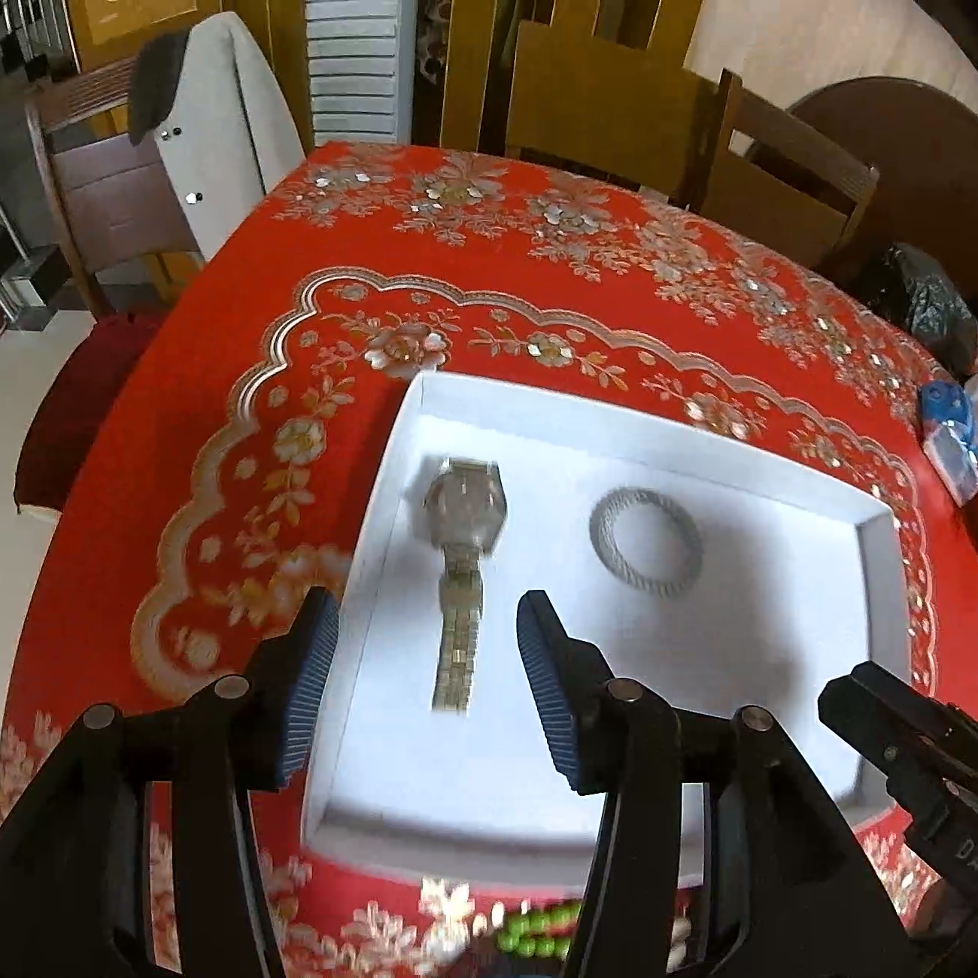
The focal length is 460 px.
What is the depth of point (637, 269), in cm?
31.4
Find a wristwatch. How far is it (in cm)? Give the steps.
Location: (466, 500)
Opposite edges: (465, 460), (465, 709)
Span in the image = 709 - 460 = 249 px
Real span ≈ 10.8 cm
Depth = focal length * real span / span in the image = 460 * 10.8 / 249 = 20.0 cm
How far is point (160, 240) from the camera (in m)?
0.62
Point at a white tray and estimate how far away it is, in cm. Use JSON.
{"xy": [797, 596], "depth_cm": 20.3}
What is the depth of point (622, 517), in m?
0.22
